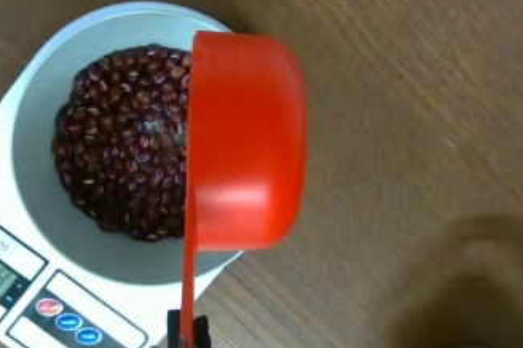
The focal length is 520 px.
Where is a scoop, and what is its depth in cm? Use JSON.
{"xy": [246, 96], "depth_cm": 11.3}
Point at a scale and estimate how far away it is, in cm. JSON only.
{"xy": [80, 320], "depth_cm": 30.3}
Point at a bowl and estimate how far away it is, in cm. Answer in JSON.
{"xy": [129, 24], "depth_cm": 22.4}
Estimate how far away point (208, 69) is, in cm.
11.5
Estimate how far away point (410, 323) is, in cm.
33.9
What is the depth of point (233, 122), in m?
0.112
